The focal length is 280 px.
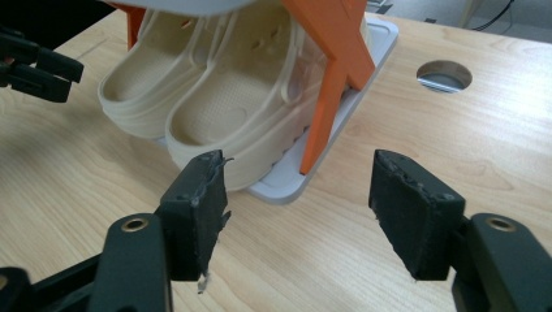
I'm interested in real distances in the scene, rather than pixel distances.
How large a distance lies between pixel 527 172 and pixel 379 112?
12.1 cm

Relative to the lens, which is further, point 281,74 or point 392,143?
point 392,143

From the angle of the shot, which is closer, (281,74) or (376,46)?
(281,74)

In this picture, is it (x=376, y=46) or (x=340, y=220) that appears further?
(x=376, y=46)

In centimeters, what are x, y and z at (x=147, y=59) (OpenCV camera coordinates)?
(-13.6, -10.3, 30.0)

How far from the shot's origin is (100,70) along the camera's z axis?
407mm

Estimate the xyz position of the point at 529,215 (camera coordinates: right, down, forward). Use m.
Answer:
(0.176, 0.041, 0.195)

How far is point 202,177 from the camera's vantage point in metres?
0.079

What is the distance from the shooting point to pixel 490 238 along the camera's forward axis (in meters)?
0.061

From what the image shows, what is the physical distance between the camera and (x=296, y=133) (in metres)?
0.243

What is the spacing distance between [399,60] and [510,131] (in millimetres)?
128

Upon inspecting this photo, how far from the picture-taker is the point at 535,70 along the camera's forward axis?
0.876 ft

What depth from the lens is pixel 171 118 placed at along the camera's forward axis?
22.1 cm

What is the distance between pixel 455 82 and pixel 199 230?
31.6cm

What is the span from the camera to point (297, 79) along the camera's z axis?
21.3 centimetres

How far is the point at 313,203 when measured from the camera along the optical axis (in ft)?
0.750

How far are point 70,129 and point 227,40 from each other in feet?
0.778
